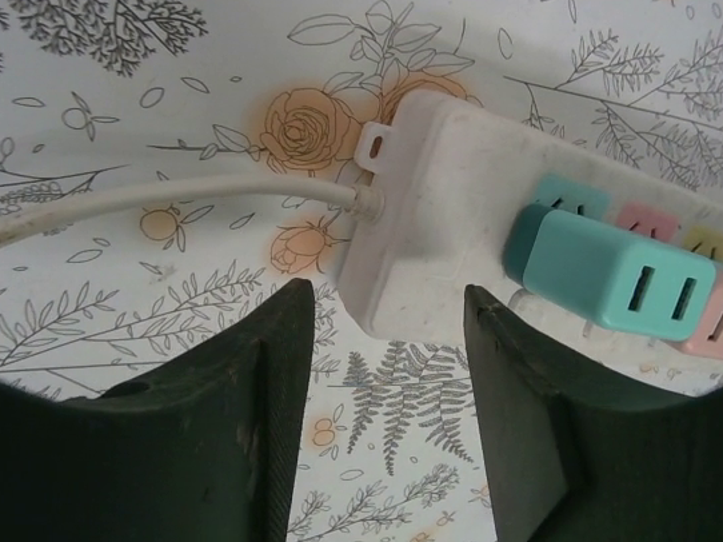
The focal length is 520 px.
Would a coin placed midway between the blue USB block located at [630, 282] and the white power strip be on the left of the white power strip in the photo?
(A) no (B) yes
(A)
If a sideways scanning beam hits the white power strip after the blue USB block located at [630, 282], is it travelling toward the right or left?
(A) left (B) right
(A)
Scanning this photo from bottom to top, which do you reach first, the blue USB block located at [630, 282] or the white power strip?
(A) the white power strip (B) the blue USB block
(B)
